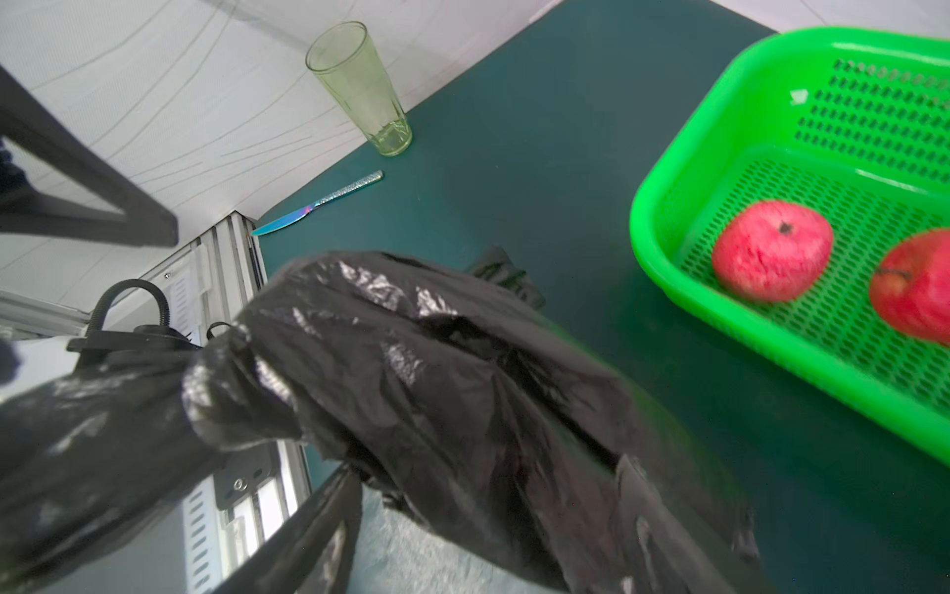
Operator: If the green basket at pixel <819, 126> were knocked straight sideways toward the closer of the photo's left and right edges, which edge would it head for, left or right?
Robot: Right
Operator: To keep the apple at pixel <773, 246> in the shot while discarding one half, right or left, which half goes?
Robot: Left
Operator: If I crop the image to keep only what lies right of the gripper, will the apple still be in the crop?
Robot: Yes
